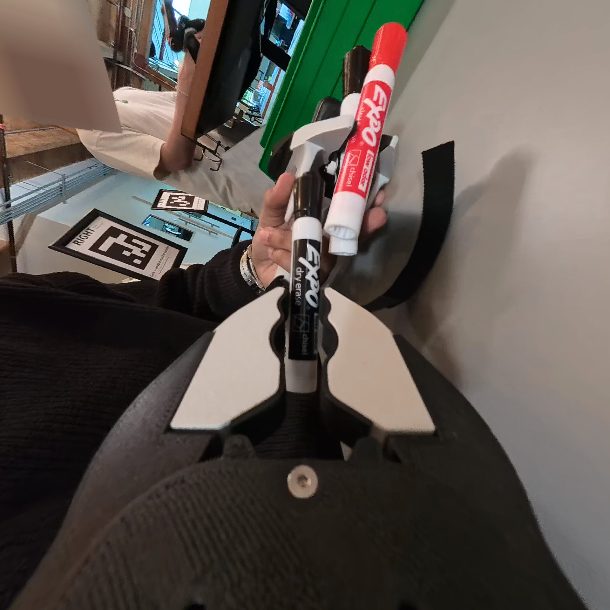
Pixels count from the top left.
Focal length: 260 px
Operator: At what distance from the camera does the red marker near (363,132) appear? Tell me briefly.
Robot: Looking through the camera, the red marker near (363,132) is about 13.3 centimetres away.
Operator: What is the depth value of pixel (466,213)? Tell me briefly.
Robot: Pixel (466,213) appears at a camera distance of 15.5 centimetres.
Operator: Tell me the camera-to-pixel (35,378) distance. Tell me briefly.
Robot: Seen from the camera, pixel (35,378) lies at a depth of 21.9 centimetres.
